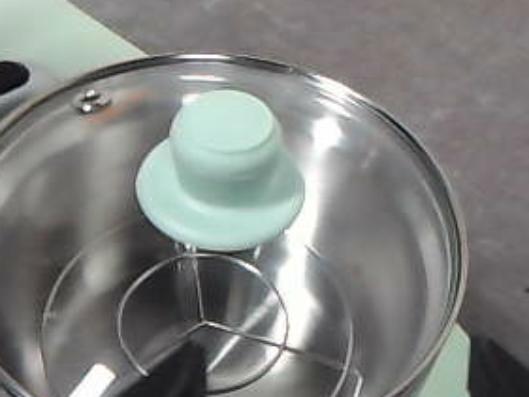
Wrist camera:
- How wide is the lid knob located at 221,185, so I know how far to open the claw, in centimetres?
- Close to 4.4 centimetres.
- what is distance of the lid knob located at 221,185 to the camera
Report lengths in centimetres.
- Somewhere near 23.4 centimetres.
